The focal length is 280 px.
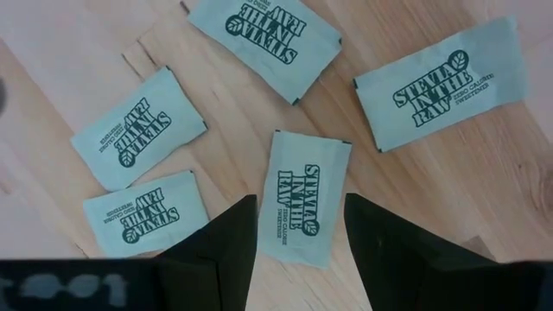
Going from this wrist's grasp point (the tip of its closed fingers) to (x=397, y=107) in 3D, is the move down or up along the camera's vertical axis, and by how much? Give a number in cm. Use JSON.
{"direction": "up", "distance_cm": 4.1}

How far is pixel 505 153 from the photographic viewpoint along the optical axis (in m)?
0.119

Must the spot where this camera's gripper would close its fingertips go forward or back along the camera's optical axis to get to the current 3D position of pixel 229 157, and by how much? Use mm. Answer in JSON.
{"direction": "forward", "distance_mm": 22}

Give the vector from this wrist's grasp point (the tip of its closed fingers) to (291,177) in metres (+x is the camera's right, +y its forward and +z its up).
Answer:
(-0.004, 0.019, 0.010)

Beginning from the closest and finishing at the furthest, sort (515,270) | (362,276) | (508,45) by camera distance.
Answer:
(515,270) → (362,276) → (508,45)

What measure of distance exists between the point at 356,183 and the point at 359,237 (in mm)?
39

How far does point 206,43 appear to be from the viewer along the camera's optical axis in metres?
0.124

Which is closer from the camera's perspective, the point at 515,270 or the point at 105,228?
the point at 515,270

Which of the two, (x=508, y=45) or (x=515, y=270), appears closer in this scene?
(x=515, y=270)

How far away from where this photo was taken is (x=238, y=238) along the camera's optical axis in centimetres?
7.3

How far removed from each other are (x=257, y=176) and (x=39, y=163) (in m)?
0.114

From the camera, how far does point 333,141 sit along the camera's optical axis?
4.90 inches

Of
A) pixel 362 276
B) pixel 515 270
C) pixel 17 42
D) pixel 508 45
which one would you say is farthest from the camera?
pixel 17 42

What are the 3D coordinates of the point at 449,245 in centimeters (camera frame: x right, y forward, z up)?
(4.1, 6.6, -2.1)

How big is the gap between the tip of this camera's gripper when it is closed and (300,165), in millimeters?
24

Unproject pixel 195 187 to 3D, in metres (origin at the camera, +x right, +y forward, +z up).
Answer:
(-0.040, 0.135, -0.014)

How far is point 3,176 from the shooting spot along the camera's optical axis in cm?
14.5

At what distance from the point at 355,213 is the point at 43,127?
0.154 metres

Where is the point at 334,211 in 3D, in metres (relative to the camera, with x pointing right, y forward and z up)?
(0.026, 0.130, -0.024)

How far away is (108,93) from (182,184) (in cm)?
5.6

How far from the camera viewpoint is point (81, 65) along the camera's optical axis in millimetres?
131

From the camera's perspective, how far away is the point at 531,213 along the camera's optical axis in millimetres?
121

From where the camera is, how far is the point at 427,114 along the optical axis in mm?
118

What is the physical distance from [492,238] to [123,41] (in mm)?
190

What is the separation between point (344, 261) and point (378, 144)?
5.7 cm

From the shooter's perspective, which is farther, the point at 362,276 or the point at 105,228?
the point at 105,228

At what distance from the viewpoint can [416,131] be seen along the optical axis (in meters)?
0.120
